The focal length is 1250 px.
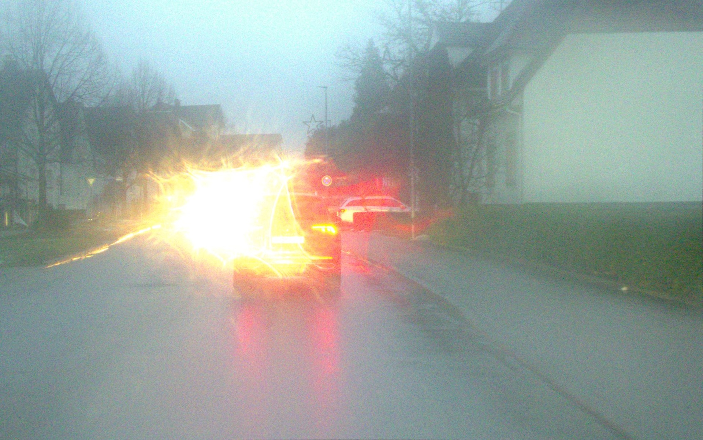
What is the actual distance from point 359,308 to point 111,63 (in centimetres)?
3497

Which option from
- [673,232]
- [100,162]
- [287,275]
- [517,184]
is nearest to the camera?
[673,232]

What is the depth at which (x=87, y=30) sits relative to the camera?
51.1 metres

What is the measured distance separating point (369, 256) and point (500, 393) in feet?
32.2

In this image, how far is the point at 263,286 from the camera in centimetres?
1991

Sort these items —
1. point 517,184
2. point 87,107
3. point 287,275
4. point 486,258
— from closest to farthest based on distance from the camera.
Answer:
1. point 287,275
2. point 486,258
3. point 517,184
4. point 87,107

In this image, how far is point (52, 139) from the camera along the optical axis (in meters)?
50.5

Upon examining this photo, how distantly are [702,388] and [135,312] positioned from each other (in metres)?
8.62

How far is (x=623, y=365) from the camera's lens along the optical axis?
11.3m

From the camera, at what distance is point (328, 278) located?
19982 mm

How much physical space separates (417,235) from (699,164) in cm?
973

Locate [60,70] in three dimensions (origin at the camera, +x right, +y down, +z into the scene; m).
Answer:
(-11.48, -5.72, 49.86)

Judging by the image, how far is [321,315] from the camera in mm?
20010

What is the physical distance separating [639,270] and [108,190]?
59439 mm

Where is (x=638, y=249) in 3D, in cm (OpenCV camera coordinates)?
(412, 48, 1785)

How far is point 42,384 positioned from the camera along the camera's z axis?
10421 mm

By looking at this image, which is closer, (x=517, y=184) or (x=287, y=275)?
(x=287, y=275)

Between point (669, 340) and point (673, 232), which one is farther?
point (673, 232)

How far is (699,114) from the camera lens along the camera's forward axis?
138ft

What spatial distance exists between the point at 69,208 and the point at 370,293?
1326 inches

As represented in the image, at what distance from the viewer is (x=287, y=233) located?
65.7 feet

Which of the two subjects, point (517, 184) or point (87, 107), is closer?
point (517, 184)

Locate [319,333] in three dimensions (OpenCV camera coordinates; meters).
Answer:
(-0.47, 1.87, 19.99)
